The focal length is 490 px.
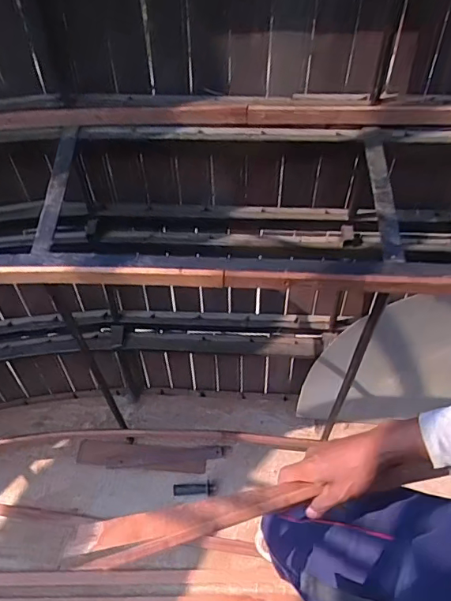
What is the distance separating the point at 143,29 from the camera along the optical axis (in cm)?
106.6

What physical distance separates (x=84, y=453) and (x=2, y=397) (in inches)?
13.15

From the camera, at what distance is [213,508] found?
1.918ft

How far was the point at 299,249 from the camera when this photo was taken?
47.70 inches

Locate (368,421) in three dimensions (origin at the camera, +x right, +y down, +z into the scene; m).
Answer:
(0.432, 0.374, 1.472)

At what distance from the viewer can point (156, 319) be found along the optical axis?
1.386 meters

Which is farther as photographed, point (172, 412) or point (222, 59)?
point (172, 412)

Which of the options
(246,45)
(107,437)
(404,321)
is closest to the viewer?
(246,45)

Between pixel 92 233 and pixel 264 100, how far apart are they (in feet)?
1.610

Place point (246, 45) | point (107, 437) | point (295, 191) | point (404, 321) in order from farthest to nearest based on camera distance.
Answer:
point (107, 437)
point (404, 321)
point (295, 191)
point (246, 45)

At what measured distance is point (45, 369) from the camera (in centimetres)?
150.6

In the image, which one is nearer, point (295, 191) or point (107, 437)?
point (295, 191)

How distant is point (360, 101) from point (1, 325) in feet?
3.486

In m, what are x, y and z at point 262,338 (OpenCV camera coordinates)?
(0.103, 0.115, 1.388)

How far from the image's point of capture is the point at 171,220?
1211 millimetres

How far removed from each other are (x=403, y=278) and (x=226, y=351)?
0.642 metres

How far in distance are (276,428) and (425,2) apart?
1.095 metres

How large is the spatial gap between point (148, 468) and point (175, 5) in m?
1.151

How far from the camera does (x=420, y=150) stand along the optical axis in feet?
3.473

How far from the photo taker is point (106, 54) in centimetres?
107.8

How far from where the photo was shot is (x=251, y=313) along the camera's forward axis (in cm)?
138.3

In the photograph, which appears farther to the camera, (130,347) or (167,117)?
(130,347)

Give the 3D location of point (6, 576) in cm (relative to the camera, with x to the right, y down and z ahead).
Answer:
(-59.5, 75.2, 122.7)
